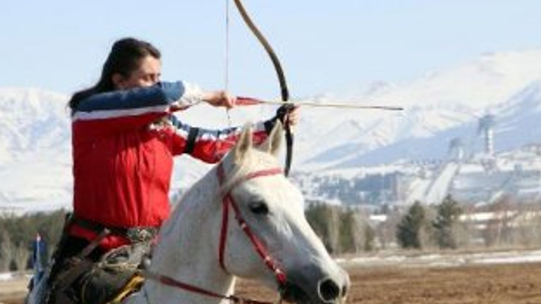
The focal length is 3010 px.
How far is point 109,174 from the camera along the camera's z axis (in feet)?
54.8

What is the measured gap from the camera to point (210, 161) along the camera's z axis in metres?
18.0

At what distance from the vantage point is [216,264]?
1526cm

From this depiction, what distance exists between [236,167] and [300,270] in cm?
101

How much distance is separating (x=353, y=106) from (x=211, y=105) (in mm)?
776

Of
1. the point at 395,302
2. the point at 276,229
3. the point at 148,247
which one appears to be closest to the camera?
the point at 276,229

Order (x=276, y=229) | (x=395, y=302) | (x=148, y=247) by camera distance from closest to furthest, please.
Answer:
1. (x=276, y=229)
2. (x=148, y=247)
3. (x=395, y=302)

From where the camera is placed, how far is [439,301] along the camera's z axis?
76.0 metres

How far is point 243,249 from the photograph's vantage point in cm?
1474

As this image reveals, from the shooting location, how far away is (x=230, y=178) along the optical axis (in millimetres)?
15078

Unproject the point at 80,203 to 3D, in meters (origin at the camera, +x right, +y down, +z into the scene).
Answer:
(-1.07, 0.29, 16.99)

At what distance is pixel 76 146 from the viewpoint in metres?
17.1

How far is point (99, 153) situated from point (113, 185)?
0.24m

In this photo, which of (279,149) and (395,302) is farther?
(395,302)

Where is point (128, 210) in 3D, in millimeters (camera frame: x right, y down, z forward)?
(-793, 327, 16844)

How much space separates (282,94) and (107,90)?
103cm

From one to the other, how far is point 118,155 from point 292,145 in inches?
43.0

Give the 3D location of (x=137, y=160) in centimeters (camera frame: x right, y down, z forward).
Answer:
(-74, 5, 1677)

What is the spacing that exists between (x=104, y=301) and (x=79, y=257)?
549mm

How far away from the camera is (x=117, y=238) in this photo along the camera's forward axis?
1708cm

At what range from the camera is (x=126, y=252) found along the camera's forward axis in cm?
1708

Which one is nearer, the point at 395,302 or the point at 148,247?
the point at 148,247
